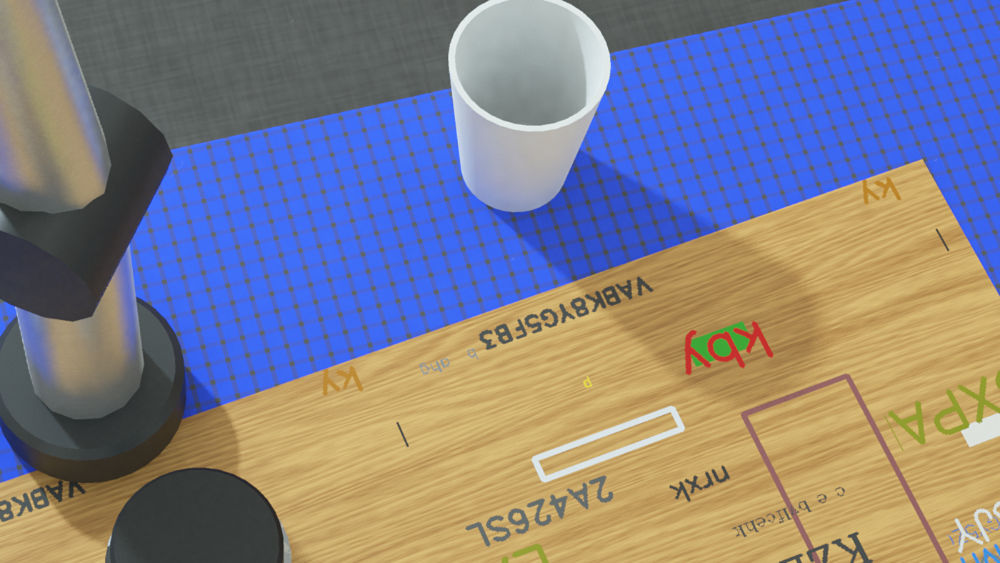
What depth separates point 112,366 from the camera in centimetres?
116.3

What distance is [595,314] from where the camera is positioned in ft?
4.211

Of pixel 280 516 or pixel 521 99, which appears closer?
pixel 280 516

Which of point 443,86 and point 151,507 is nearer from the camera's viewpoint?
point 151,507

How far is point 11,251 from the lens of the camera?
1034 mm

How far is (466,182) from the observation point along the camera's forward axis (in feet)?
4.296

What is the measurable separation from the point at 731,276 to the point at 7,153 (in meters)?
0.437

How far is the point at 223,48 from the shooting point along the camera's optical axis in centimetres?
212.0

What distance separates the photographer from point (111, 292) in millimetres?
1105

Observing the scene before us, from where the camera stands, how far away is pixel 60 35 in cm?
96.2

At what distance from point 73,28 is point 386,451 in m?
0.970

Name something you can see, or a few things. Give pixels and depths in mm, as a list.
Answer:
- cup [526, 87]: 1305 mm

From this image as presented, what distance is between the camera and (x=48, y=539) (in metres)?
1.209

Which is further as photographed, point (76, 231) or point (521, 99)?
point (521, 99)

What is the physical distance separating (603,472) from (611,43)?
95.1 centimetres

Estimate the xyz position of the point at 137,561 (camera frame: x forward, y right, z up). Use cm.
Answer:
(108.6, -15.3, -11.8)

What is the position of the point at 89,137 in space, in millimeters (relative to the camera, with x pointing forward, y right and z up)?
(1013, -161, 57)

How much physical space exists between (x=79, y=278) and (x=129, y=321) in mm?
116
